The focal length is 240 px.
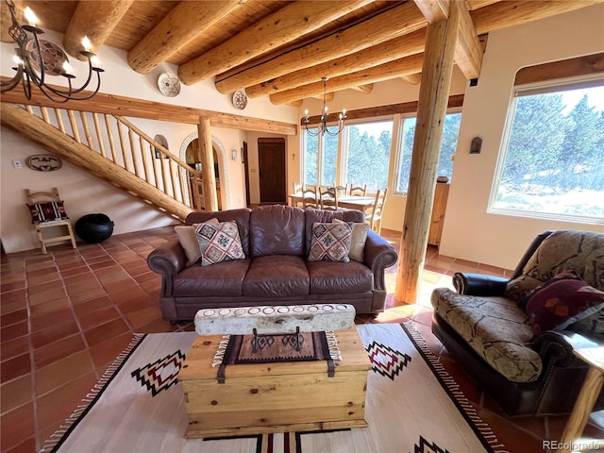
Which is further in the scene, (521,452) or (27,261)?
(27,261)

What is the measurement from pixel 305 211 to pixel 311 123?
4.12m

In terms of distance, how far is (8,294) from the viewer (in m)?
2.51

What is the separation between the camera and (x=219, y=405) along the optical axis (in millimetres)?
1181

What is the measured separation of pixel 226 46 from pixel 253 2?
88 cm

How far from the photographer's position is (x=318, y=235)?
7.77ft

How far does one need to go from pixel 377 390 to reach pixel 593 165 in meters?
3.42

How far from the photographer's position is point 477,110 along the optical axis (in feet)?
10.3

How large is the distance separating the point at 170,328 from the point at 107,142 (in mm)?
3947

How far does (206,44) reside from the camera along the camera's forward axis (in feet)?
11.1

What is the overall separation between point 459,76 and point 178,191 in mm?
5231

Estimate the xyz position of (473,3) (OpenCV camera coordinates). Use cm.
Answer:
(154, -201, 215)

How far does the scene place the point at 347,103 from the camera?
524 cm

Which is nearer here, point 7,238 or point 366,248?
point 366,248

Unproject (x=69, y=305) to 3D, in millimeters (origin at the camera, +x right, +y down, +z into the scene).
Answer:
(-2296, 778, 2363)

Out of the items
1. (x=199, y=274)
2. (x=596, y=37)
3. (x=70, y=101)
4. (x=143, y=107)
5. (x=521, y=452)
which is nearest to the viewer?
(x=521, y=452)

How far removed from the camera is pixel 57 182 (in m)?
3.90

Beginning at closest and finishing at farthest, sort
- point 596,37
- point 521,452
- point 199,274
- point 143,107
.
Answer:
point 521,452, point 199,274, point 596,37, point 143,107

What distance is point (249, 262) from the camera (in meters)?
2.29

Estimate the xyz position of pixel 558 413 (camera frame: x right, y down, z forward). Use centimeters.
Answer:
(141, 103, 131)

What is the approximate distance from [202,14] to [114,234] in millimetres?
4147

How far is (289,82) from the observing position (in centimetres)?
422
